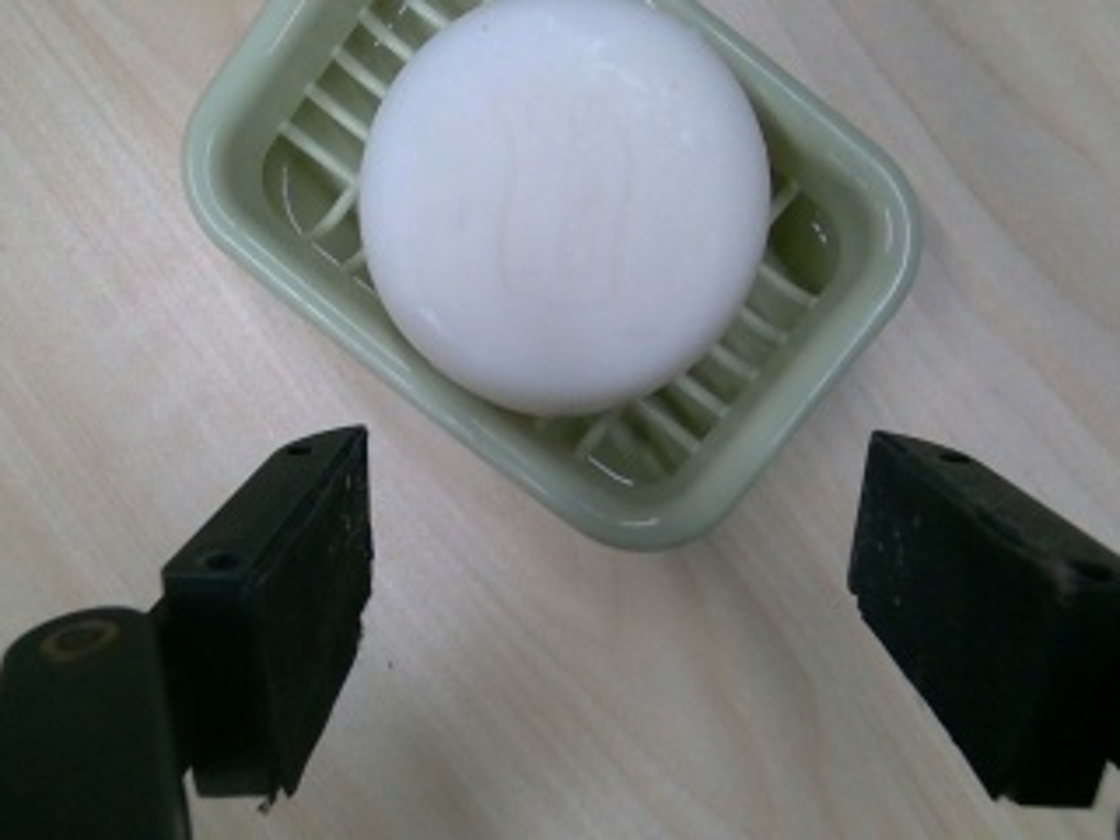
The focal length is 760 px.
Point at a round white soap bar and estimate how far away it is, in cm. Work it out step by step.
Position in the image: (568, 183)
Edges: (362, 208), (768, 208)
Span in the image = 768 − 362 = 406 px
True span ≈ 6.3 cm
Distance from the camera = focal length × true span / span in the image = 760 × 6.3 / 406 = 11.8 cm
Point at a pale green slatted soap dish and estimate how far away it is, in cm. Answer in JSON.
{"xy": [638, 470], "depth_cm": 15.3}
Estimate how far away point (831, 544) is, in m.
0.166
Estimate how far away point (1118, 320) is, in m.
0.156
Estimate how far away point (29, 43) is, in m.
0.172
